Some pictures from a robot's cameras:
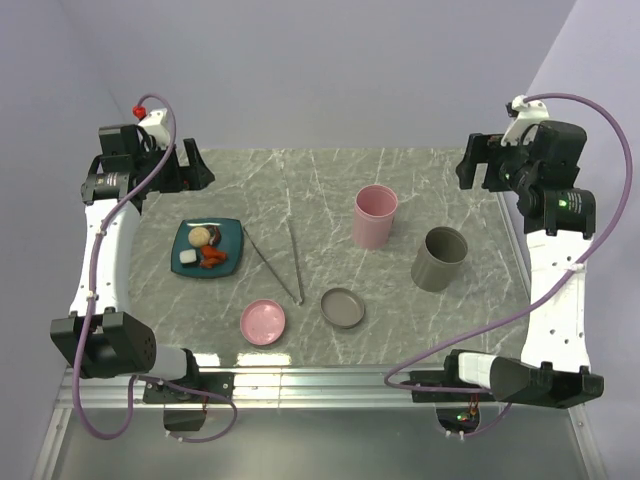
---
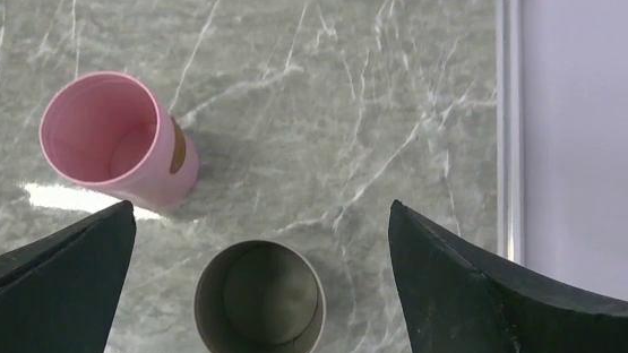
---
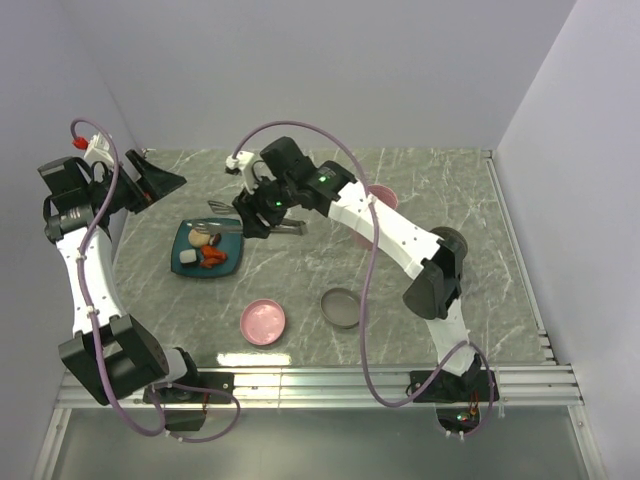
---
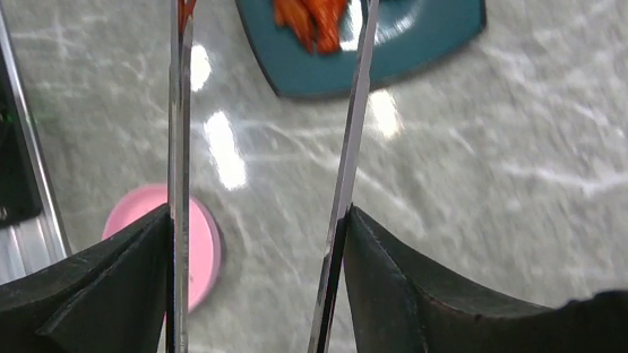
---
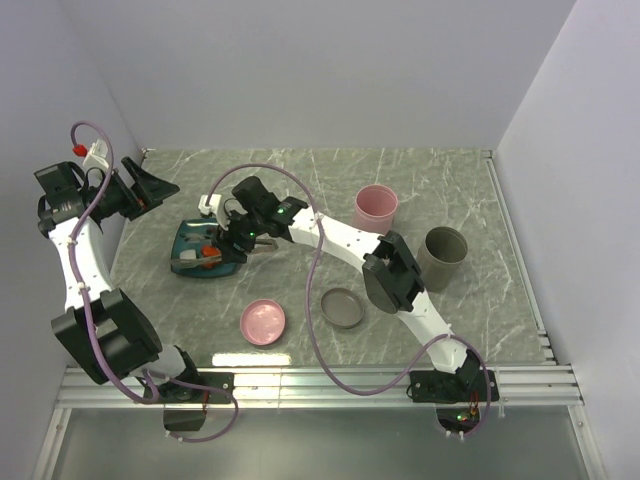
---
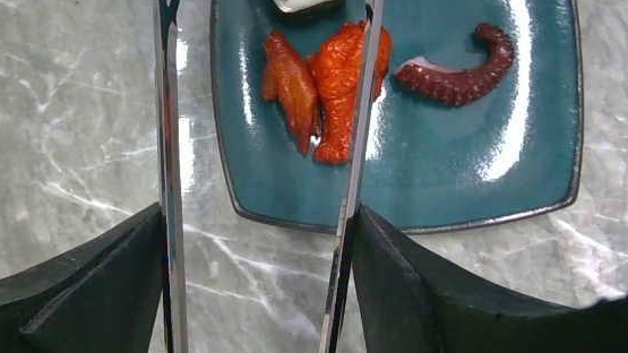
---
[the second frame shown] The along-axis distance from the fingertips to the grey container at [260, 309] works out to 0.10m.
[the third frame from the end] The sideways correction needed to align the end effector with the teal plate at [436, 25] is 0.13m right.
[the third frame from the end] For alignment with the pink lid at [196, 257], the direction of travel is left.
